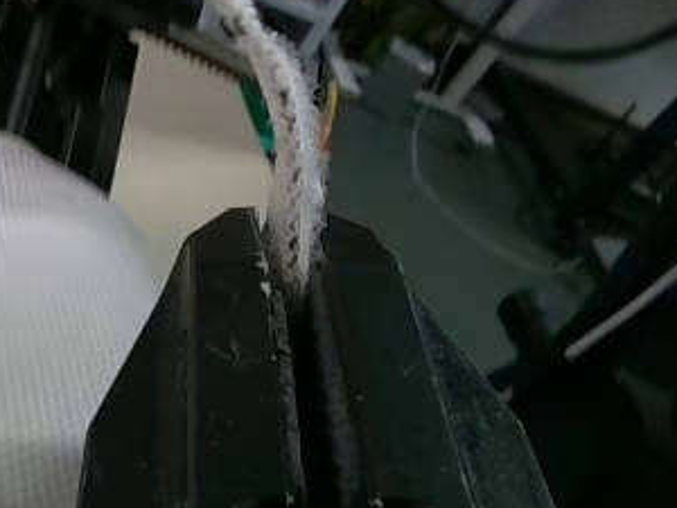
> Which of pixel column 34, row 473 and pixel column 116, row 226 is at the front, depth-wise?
pixel column 34, row 473
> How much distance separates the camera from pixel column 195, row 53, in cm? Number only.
18.8
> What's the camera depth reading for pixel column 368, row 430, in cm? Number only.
6.4
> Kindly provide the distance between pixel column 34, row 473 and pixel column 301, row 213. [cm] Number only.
4.1
